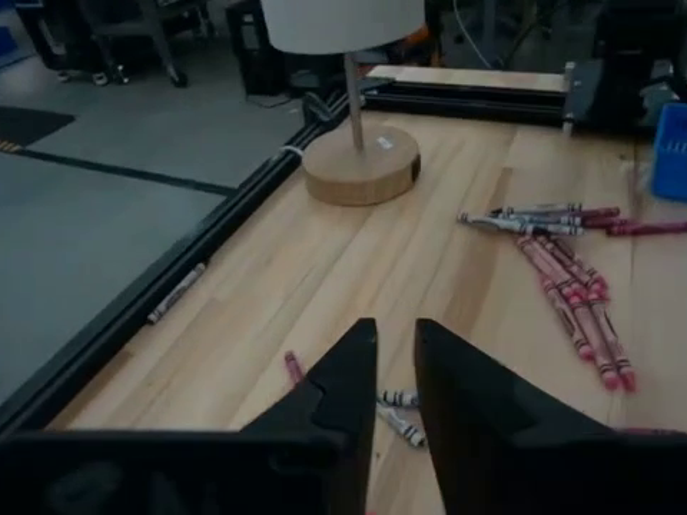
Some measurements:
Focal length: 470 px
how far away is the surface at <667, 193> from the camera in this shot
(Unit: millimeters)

Approximately 464 millimetres

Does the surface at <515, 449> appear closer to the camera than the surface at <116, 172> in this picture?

Yep

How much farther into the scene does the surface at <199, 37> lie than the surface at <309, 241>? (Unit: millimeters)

Approximately 3535 millimetres

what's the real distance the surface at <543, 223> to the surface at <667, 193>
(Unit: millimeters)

Approximately 147 millimetres

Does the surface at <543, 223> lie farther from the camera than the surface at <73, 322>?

Nope

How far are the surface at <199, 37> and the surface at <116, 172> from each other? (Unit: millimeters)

Approximately 2104 millimetres

